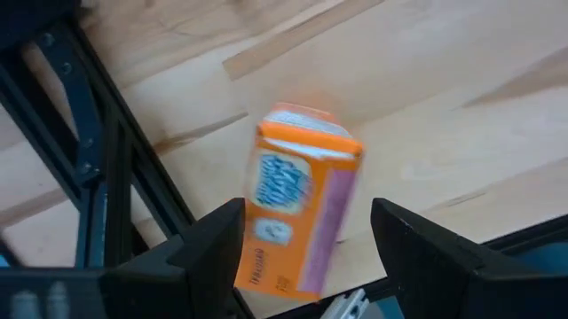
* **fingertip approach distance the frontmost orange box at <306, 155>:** 0.012 metres
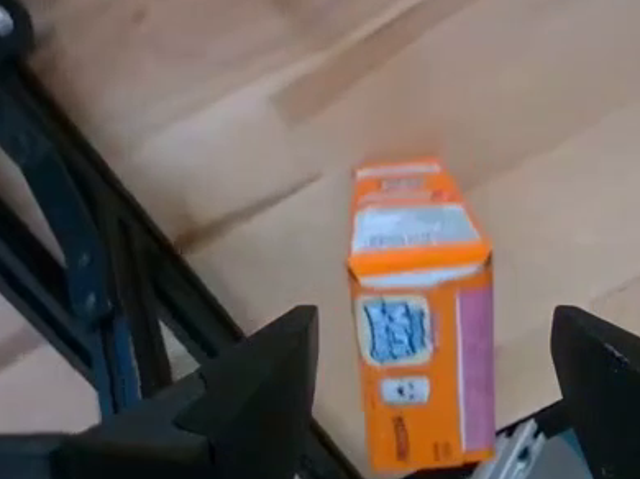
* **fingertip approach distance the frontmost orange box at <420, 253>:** 0.046 metres
